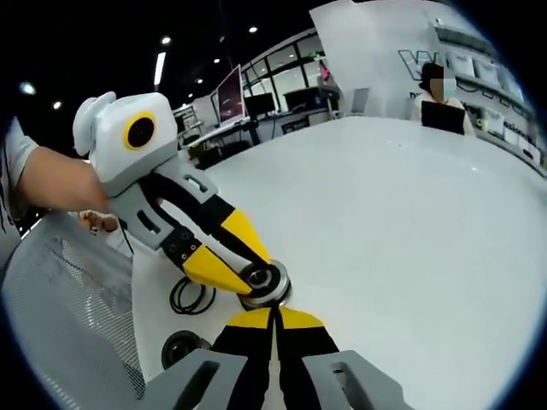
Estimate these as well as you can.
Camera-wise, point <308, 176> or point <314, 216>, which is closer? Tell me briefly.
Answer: Looking at point <308, 176> and point <314, 216>, the camera sits closer to point <314, 216>.
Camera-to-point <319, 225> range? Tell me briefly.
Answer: The estimated depth of point <319, 225> from the camera is 19 centimeters.
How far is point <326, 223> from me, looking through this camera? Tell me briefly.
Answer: The estimated depth of point <326, 223> from the camera is 19 centimeters.
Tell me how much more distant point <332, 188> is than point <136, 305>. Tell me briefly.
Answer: In this image, point <332, 188> is behind point <136, 305> by roughly 9 centimeters.
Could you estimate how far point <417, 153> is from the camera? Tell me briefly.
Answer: The estimated depth of point <417, 153> from the camera is 28 centimeters.
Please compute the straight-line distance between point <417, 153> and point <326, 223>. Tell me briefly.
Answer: Straight-line distance, point <417, 153> to point <326, 223>: 30 centimeters.
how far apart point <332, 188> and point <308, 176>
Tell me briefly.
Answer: As the crow flies, point <332, 188> to point <308, 176> is 6 centimeters.
